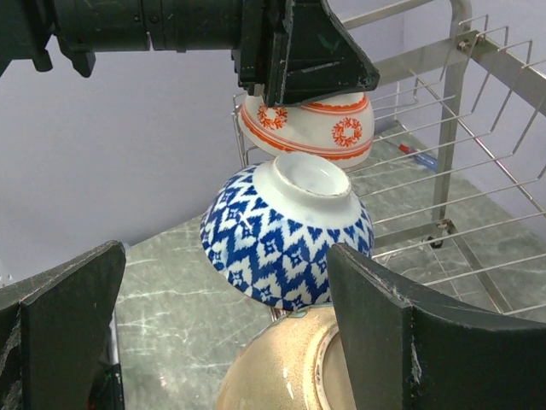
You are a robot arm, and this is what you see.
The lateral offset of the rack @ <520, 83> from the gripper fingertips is 10 inches right.
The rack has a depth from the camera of 12 inches.
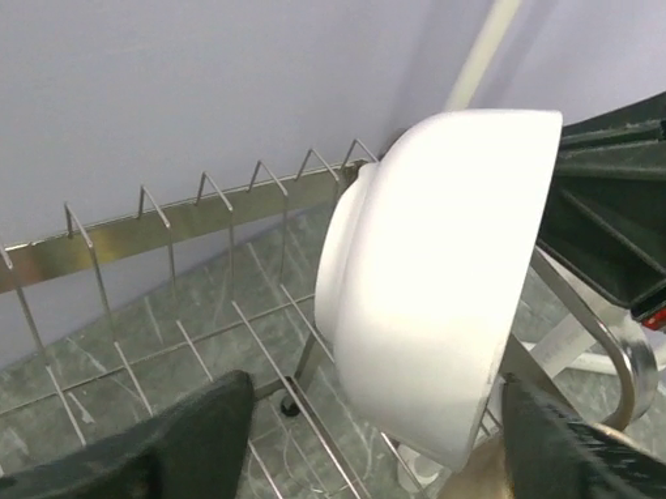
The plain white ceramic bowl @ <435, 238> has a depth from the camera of 5 inches.
